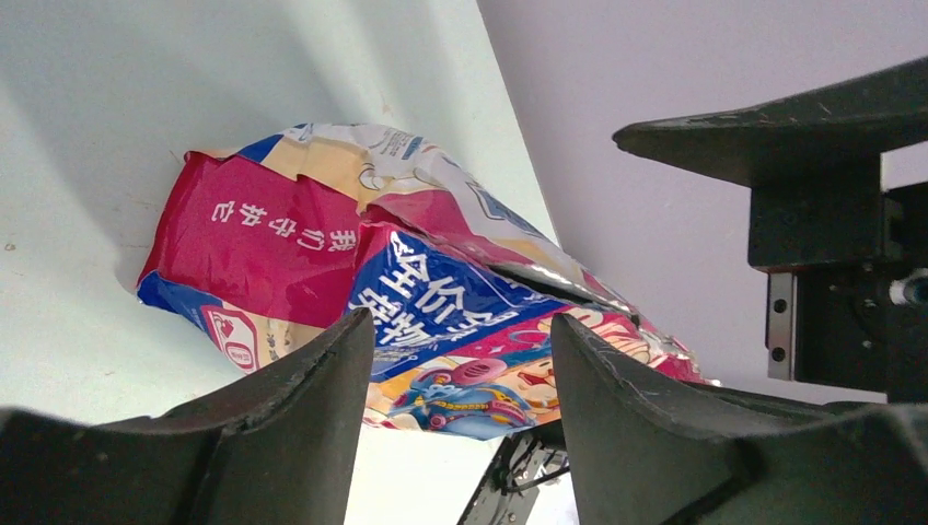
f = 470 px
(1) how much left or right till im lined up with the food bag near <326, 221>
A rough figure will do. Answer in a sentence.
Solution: In the left-right direction, the food bag near <326, 221> is displaced from the claw by 0.08 m to the left.
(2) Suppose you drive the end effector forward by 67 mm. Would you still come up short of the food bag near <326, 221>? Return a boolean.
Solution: True
